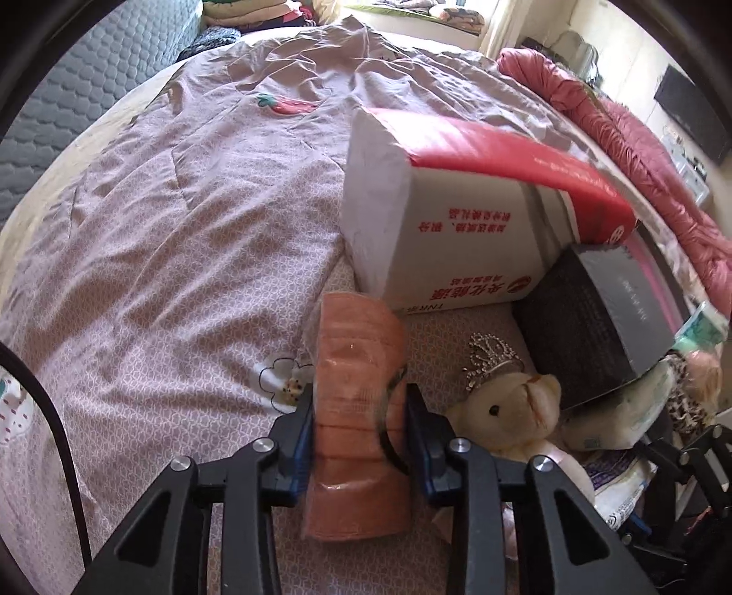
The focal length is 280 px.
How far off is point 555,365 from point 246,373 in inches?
6.29

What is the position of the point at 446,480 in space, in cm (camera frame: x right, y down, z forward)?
(2.3, 4.5, 6.7)

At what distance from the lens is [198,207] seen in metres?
0.145

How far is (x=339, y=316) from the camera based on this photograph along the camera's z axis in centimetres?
10.4

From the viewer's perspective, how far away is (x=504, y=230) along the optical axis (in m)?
0.096

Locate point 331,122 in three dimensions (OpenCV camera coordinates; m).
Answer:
(-0.032, -0.200, 0.232)

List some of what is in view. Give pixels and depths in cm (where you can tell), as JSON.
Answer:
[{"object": "pink bedspread", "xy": [160, 275], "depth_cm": 12.5}, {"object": "red quilt", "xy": [641, 160]}, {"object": "tiara", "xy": [492, 360], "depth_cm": 11.9}, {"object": "orange plastic-wrapped soft pack", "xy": [357, 348], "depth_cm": 10.0}, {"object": "black box", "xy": [604, 330], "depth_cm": 9.5}]

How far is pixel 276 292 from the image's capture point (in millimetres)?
133

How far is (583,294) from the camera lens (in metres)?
0.106

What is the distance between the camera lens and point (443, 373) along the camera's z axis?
5.09 inches

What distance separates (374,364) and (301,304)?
5.3 centimetres

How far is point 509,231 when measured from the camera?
0.097 metres

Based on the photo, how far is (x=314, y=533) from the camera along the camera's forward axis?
0.075m

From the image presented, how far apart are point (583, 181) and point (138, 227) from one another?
10.64 inches

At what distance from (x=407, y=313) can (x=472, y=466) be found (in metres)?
0.083

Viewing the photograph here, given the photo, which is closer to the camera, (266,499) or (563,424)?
(266,499)

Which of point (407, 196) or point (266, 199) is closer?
point (407, 196)

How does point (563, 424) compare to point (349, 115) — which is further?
point (349, 115)
